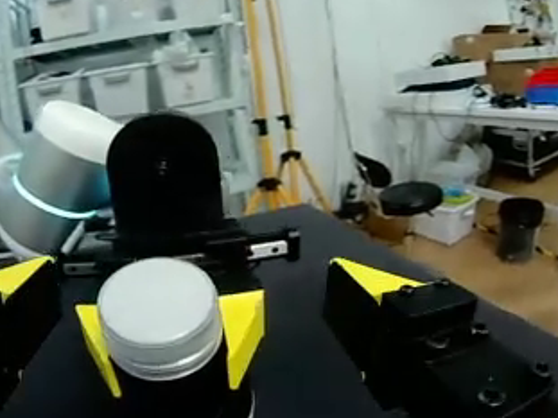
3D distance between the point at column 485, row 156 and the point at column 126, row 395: 3.07m
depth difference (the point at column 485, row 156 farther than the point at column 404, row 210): 1.12m
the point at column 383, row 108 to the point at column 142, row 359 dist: 2.50m
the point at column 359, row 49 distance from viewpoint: 2.46m
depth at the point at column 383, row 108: 2.39m
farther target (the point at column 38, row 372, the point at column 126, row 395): The point at column 38, row 372
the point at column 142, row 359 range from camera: 0.10m
